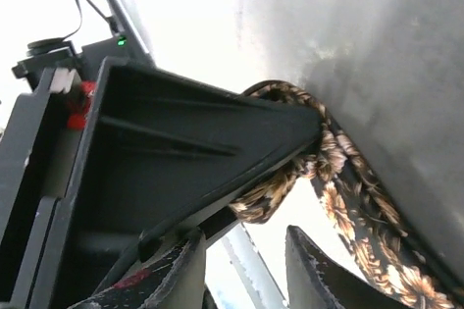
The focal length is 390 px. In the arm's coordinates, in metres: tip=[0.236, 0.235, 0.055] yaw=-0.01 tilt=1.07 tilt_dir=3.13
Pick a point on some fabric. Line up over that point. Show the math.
Fabric: pixel (386, 249)
Going straight down, the gripper lands at: (321, 199)
Gap right in the image ~ 0.035 m
Gap up in the image ~ 0.012 m (measured parallel to the ground, though from here the point appears below the landing spot)
Image right, in the arm's axes = (cos(yaw), sin(yaw)) = (cos(-0.01), sin(-0.01)) = (1.000, -0.010)
Image up, in the arm's axes = (-sin(yaw), cos(yaw)) = (0.010, 1.000)
Move = gap right * image right + gap up * image up = 0.035 * (1.000, -0.010) + 0.012 * (0.010, 1.000) = (0.035, 0.012) m
New position = tip + move = (0.236, 0.235) + (0.035, 0.012) = (0.271, 0.247) m
Length of the move = sqrt(0.035**2 + 0.012**2) = 0.037 m
Lined up to begin with (within 0.02 m)? 0.037 >= 0.02, so no
